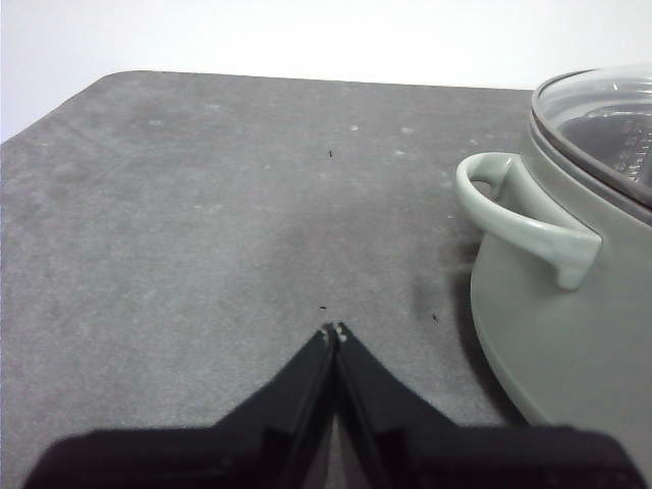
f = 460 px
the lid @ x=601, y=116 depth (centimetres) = 27
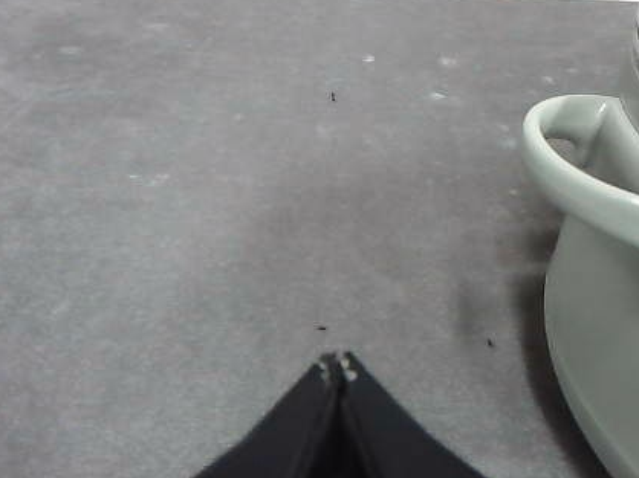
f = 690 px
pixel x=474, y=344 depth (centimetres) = 30
